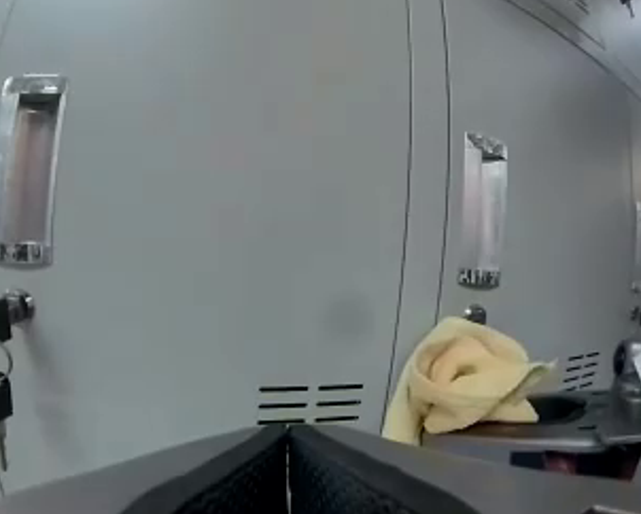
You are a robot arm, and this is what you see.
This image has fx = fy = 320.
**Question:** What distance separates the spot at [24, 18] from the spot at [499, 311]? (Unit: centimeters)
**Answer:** Approx. 37.9 centimeters.

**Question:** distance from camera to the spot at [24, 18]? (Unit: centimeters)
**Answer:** Approx. 11.9 centimeters.

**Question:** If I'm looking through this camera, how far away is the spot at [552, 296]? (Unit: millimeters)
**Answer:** Approx. 252 millimeters.

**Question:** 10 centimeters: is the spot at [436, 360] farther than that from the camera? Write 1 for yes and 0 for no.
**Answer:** 1

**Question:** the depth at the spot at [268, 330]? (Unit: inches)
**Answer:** Approx. 6.9 inches.

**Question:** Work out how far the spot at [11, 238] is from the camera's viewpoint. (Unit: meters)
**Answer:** Approx. 0.128 meters.

